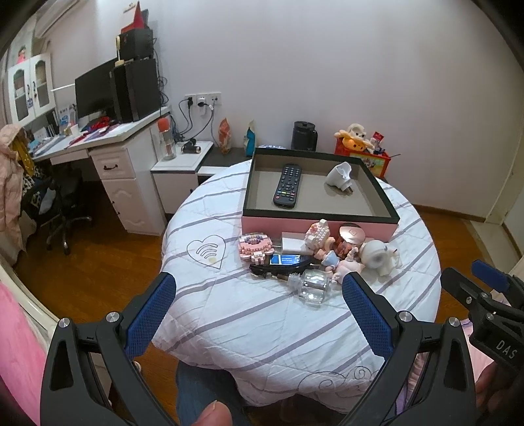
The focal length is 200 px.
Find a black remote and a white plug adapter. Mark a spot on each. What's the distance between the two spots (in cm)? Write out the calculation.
Black remote: pixel (288, 186), depth ≈ 41.9 cm
White plug adapter: pixel (340, 174), depth ≈ 41.2 cm
Difference in the image plane ≈ 11.9 cm
Depth difference = 41.9 - 41.2 = 0.7 cm
Distance = sqrt(difference in the image plane^2 + depth difference^2) = sqrt(11.9^2 + 0.7^2) = 11.9 cm
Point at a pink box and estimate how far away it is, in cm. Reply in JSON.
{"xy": [273, 224], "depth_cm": 31.7}
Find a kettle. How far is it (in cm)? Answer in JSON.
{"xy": [305, 136], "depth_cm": 109.3}
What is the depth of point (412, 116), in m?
0.990
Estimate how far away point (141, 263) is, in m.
1.089
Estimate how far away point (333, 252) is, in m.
0.286
